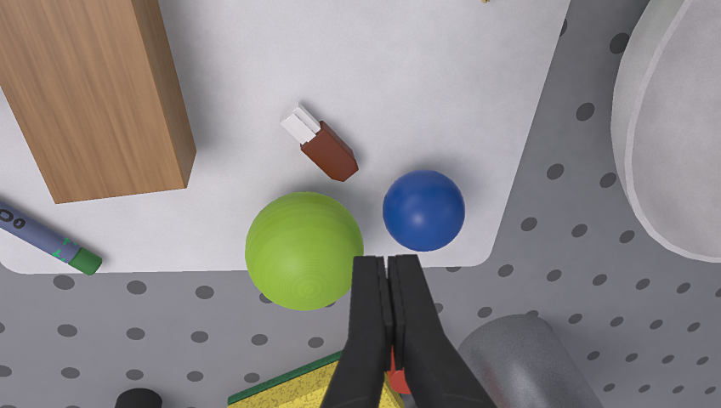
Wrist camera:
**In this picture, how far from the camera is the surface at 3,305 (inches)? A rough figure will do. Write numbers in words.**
Ten inches

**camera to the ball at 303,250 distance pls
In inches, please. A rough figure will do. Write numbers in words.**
Eight inches

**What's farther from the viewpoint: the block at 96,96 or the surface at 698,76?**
The surface at 698,76

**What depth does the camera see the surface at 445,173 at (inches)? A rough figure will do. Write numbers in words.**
Ten inches

